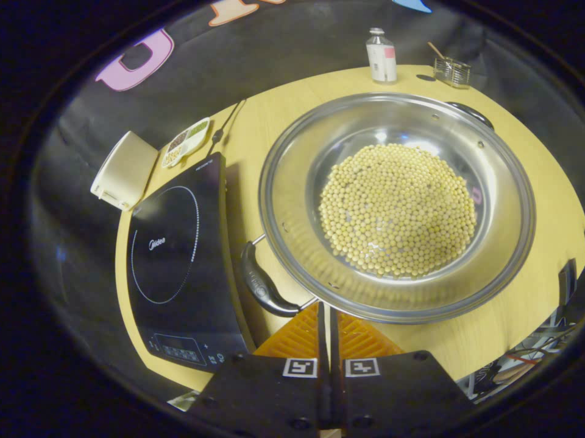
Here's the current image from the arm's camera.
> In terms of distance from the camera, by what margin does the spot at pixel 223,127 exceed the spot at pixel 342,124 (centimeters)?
17.3 centimeters
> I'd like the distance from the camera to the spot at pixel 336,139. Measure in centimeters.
23.1 centimeters
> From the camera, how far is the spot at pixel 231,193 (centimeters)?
31.1 centimeters
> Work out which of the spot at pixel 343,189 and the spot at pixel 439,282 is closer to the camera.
the spot at pixel 439,282
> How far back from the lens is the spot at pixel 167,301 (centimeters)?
20.6 centimeters
